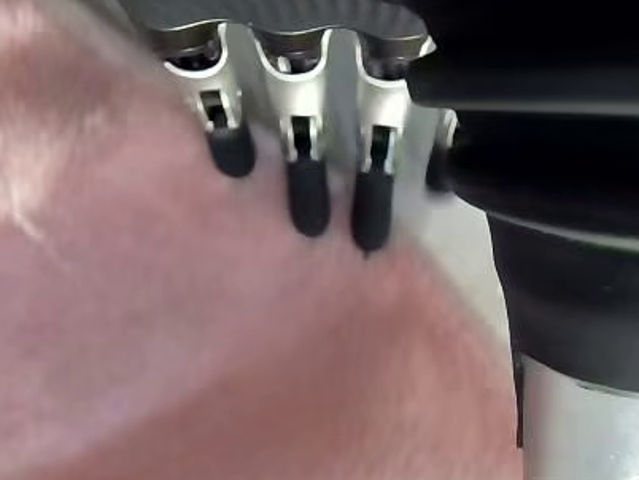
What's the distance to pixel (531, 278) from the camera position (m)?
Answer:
0.063 meters.
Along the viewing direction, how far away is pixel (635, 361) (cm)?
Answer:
5.9 centimeters.
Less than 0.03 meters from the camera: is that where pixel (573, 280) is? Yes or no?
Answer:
No.
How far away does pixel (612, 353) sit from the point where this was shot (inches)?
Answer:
2.4 inches.
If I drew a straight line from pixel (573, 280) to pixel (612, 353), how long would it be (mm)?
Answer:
12 millimeters.
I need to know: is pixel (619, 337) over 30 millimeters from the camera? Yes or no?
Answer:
Yes.
